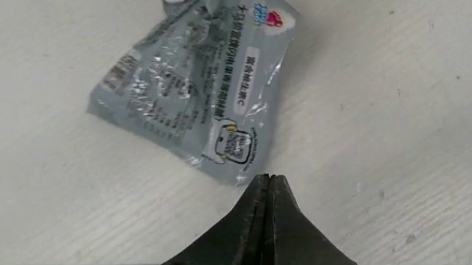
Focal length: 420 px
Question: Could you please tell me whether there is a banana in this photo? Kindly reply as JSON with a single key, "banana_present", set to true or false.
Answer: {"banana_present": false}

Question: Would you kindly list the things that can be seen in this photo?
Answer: A grey plastic-looking packet with printed text and pictures, a pale surface, a dark gripper at the bottom edge, and a small part of something at the top edge.

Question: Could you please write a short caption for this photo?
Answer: A grey printed packet lies on a pale surface in front of a dark gripper.

Question: Would you say the point at pixel column 196, row 88 is less than 5 cm from the gripper's fingertips? Yes or no?
Answer: no

